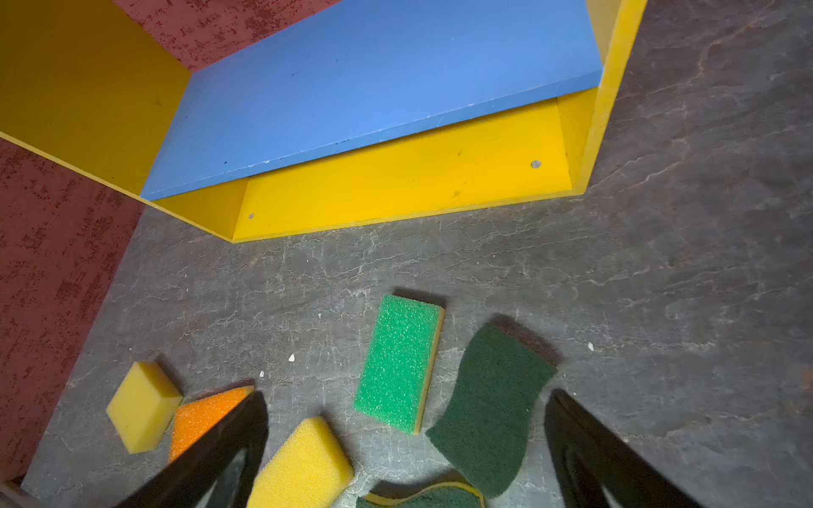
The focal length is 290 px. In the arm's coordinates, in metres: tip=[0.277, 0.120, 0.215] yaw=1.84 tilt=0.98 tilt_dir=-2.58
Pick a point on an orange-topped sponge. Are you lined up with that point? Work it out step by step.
Orange-topped sponge: at (201, 413)
Spot straight below the gripper: (481, 399)
Error right in the picture: about -0.346 m
Error up in the picture: about -0.013 m
Picture right, in the arm's axes = (cos(yaw), sin(yaw)) = (cos(1.84), sin(1.84)) = (-0.266, 0.964)
Picture up, in the arm's axes = (-sin(yaw), cos(yaw)) = (-0.964, -0.266)
Move = error right * picture right + error up * picture up = -0.346 * (-0.266, 0.964) + (-0.013) * (-0.964, -0.266) = (0.105, -0.330) m
New position = tip + move = (0.277, 0.120) + (0.105, -0.330) = (0.382, -0.210) m
Length of the move = sqrt(0.105^2 + (-0.330)^2) = 0.346 m
Lined up (within 0.02 m)? 0.346 >= 0.02, so no
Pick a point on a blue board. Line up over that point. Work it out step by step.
Blue board: at (379, 71)
Spot straight below the gripper: (481, 399)
Error right in the picture: about -0.038 m
Error up in the picture: about 0.250 m
Picture right, in the arm's axes = (cos(yaw), sin(yaw)) = (cos(1.84), sin(1.84)) = (-0.266, 0.964)
Picture up, in the arm's axes = (-sin(yaw), cos(yaw)) = (-0.964, -0.266)
Move = error right * picture right + error up * picture up = -0.038 * (-0.266, 0.964) + 0.250 * (-0.964, -0.266) = (-0.231, -0.103) m
New position = tip + move = (0.277, 0.120) + (-0.231, -0.103) = (0.046, 0.017) m
Length of the move = sqrt((-0.231)^2 + (-0.103)^2) = 0.253 m
Lined up before the move (within 0.02 m)? 0.253 >= 0.02, so no
